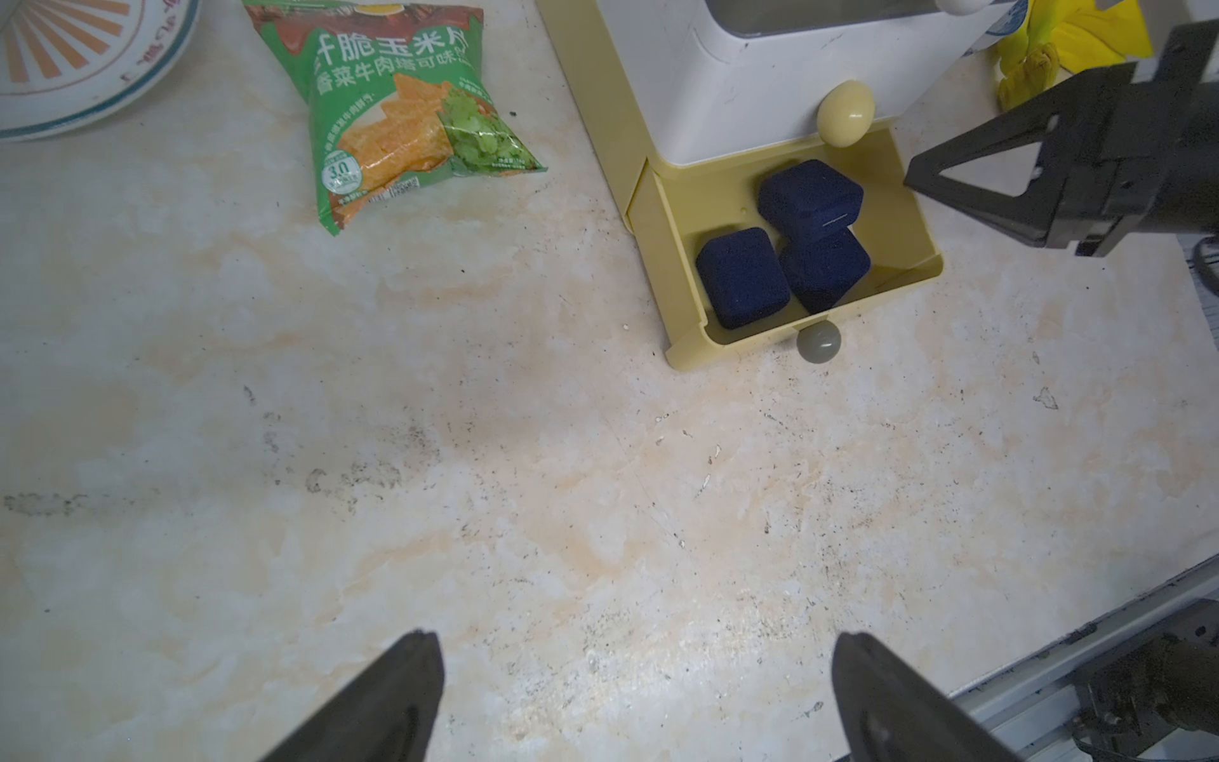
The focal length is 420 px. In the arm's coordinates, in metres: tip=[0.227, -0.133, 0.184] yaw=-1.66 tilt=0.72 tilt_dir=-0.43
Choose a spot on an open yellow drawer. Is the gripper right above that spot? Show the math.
Open yellow drawer: pixel (665, 263)
Where the gripper would land: (544, 550)
Offset right in the picture: about 0.065 m
Offset up in the picture: about 0.162 m
Picture right, in the arm's axes = (cos(yaw), sin(yaw)) = (cos(-1.66), sin(-1.66)) = (-0.089, -0.996)
Picture up, in the arm's axes = (-sin(yaw), cos(yaw)) = (0.996, -0.089)
Move = offset right * picture right + offset up * picture up = 0.065 * (-0.089, -0.996) + 0.162 * (0.996, -0.089) = (0.156, -0.079) m
Goal = tip + move = (0.227, -0.133) + (0.156, -0.079) = (0.383, -0.212) m
Distance to move = sqrt(0.156^2 + (-0.079)^2) = 0.175 m
Lined up (within 0.02 m)? 0.175 >= 0.02, so no
